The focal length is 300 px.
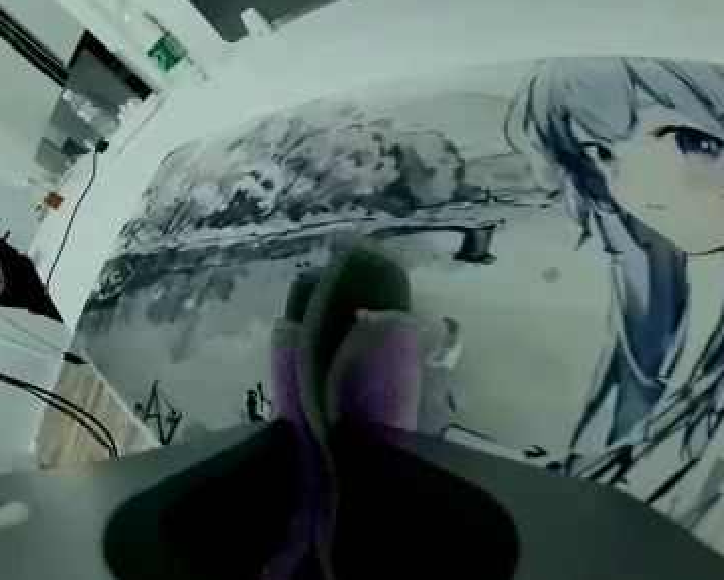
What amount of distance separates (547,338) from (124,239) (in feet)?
1.43

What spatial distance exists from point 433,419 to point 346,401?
3.7 cm

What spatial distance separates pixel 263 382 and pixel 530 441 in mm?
123

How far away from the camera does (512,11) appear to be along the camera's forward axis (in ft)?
0.62

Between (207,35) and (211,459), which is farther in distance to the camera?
(207,35)

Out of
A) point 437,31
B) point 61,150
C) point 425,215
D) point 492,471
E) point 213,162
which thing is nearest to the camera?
point 492,471

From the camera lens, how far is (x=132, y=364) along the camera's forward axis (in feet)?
0.69

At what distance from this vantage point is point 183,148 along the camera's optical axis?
1.148ft

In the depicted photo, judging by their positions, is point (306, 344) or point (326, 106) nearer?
point (306, 344)

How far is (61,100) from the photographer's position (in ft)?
2.23

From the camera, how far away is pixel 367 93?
0.707 ft

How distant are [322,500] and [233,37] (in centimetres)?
68.3

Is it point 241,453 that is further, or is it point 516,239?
point 516,239

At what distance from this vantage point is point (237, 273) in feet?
0.64

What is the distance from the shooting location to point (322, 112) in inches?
9.07

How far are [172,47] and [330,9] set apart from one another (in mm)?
294

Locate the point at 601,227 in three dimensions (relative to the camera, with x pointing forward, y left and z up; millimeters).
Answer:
(113, -102, 25)

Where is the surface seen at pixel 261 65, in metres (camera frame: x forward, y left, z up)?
(0.355, 0.135, 0.319)

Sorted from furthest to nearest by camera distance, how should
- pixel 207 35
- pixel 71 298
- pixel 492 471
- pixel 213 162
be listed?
pixel 207 35
pixel 71 298
pixel 213 162
pixel 492 471

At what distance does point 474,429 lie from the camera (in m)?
0.11

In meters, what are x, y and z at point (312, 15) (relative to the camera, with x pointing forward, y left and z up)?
(0.370, 0.065, 0.429)

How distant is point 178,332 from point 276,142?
0.18 meters

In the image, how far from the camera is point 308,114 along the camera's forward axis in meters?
0.24
